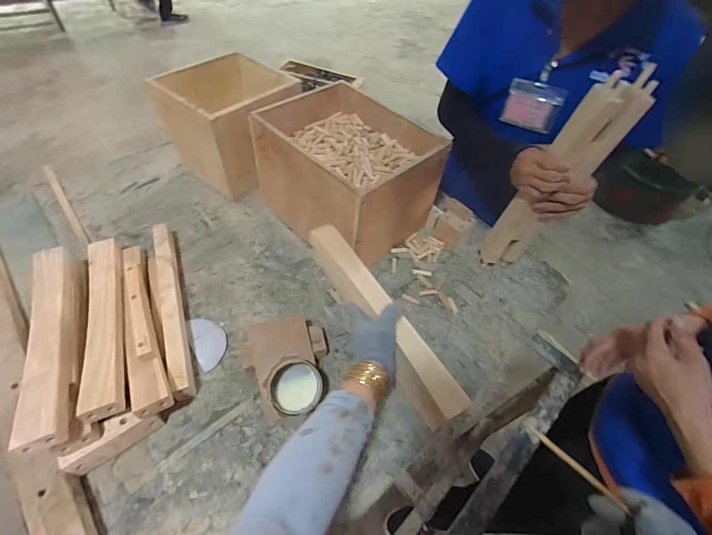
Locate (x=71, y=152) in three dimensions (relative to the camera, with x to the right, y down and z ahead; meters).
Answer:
(-1.763, -0.711, 2.189)

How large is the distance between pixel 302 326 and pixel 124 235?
1.632 feet

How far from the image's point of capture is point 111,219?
2.701 feet

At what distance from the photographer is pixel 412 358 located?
1.628 ft

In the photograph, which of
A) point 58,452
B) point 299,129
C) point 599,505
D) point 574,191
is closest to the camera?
point 599,505

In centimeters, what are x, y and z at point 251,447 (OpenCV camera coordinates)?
(-16.4, 28.2, 55.3)

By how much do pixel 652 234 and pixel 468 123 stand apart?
211.8 cm

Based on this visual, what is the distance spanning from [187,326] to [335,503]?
0.45 meters

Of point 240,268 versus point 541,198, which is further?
point 240,268

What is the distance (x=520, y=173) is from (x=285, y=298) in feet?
1.65

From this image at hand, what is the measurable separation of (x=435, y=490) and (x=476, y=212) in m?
0.77

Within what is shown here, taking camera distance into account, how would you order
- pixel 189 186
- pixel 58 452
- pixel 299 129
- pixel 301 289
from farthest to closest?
pixel 189 186 → pixel 299 129 → pixel 301 289 → pixel 58 452

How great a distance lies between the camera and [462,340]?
69.5cm

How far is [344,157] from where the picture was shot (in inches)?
30.77

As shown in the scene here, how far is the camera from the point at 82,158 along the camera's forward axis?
2.21 meters

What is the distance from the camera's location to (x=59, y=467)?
18.69 inches

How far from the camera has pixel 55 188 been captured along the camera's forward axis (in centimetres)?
86.2

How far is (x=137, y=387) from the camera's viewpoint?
0.52 m

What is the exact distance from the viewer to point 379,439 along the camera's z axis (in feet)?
1.90

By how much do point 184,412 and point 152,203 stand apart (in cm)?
53.9

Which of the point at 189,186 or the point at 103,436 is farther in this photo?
the point at 189,186

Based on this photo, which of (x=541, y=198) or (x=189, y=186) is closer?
(x=541, y=198)

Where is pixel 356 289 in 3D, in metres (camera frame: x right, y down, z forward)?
(0.000, 0.036, 0.567)
